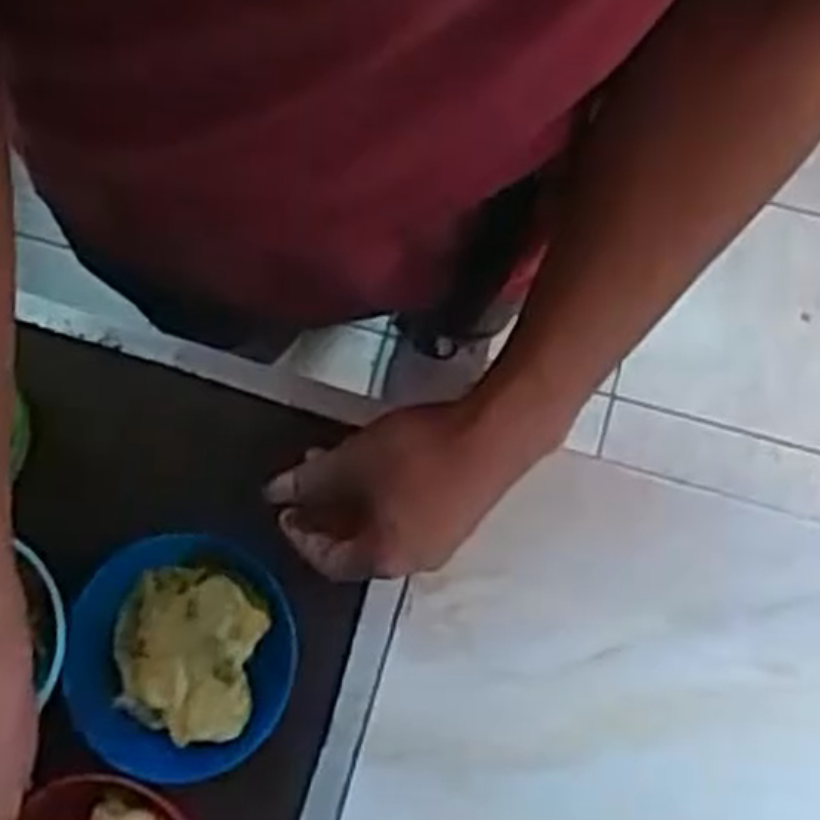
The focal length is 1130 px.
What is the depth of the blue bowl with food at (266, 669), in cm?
59.1
